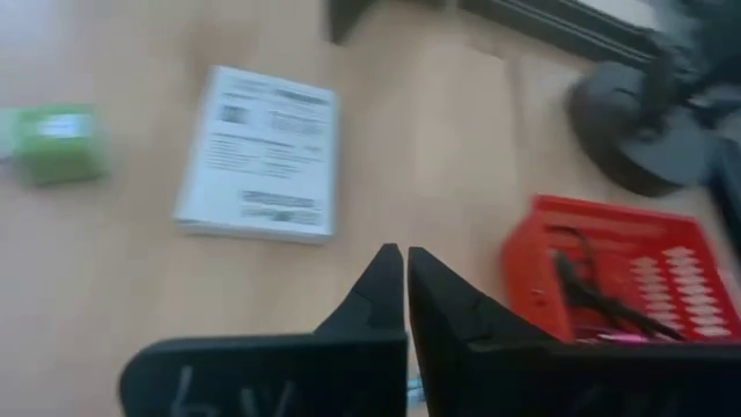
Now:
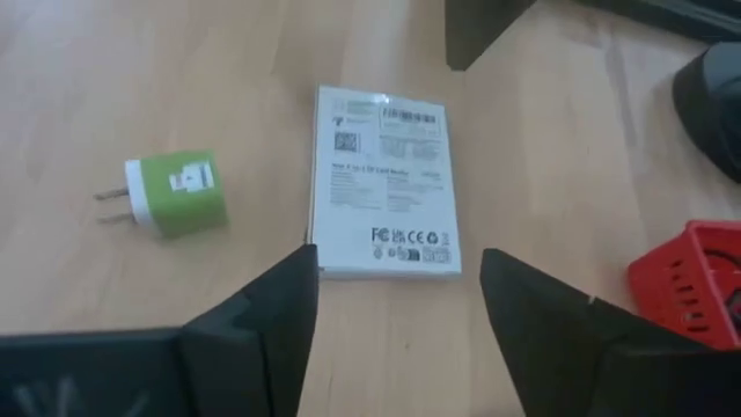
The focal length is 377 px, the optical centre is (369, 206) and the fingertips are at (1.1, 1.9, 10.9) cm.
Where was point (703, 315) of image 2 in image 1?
[544, 287]
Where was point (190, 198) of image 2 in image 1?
[53, 144]
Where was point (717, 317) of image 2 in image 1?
[551, 283]
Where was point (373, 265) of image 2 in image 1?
[240, 222]
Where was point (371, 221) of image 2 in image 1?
[246, 184]
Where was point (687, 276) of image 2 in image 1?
[535, 249]
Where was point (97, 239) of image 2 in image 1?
out of view
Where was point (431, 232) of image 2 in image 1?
[304, 198]
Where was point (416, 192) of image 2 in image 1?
[294, 163]
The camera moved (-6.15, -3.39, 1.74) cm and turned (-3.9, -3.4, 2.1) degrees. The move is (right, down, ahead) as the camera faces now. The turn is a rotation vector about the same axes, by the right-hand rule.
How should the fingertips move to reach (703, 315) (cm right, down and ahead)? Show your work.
Match in image 1: (544, 287)
Lens distortion: small
Without the rotation = (544, 287) rotated by (3.9, 3.4, -2.1) degrees = (572, 256)
Parallax in x = 572 - 703 = -131 px
Pixels from centre = 572 - 369 = 203 px
Depth = (focal length * move right - pixels from centre * move ahead) / parallax = (377 * (-6.15) - 203 * 1.74) / (-131) = (-2318.55 - 353.22) / (-131) = -2671.77 / (-131) = 20.4 cm
Right of the camera ~ 18.3 cm
Down from the camera ~ 6.0 cm
Offset = (right, down, depth) - fingertips = (18.3, 6.0, 20.4) - (1.1, 1.9, 10.9) = (17.2, 4.1, 9.5) cm
Between the fingers? no
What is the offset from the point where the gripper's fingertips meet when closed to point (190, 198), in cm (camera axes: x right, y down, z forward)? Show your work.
Match in image 1: (53, 144)
Lens distortion: small
Without the rotation = (53, 144) rotated by (3.9, 3.4, -2.1) degrees = (83, 132)
Parallax in x = 83 - 190 = -107 px
Pixels from centre = 83 - 369 = -286 px
Depth = (focal length * move right - pixels from centre * move ahead) / parallax = (377 * (-6.15) - (-286) * 1.74) / (-107) = (-2318.55 - (-497.64)) / (-107) = -1820.91 / (-107) = 17.0 cm
Right of the camera = (x - centre x) * depth / focal length = (190 - 369) * 17.0 / 377 = -8.1 cm
Down from the camera = (y - centre y) * depth / focal length = (198 - 206) * 17.0 / 377 = -0.4 cm
Offset = (right, down, depth) - fingertips = (-8.1, -0.4, 17.0) - (1.1, 1.9, 10.9) = (-9.2, -2.3, 6.1) cm
Between the fingers? no
